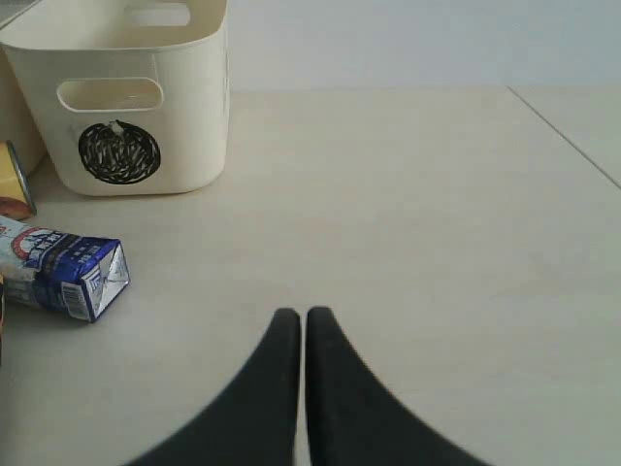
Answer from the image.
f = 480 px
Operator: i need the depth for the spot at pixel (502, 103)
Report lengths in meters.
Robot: 0.654
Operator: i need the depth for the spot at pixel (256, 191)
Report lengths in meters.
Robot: 0.473
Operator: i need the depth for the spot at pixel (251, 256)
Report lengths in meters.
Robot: 0.395
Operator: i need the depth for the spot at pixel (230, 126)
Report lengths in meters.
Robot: 0.588
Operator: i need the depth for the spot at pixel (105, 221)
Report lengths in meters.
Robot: 0.432
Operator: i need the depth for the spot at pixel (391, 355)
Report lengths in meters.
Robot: 0.318
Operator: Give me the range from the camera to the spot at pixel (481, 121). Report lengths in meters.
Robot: 0.606
